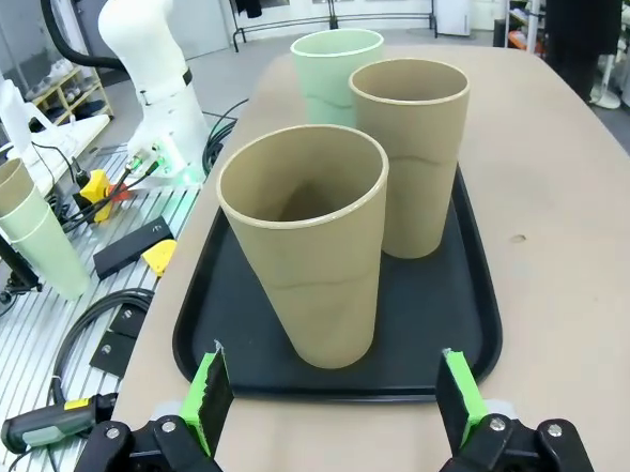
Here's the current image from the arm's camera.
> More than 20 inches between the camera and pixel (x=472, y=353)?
No.
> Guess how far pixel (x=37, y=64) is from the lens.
~2.519 meters.
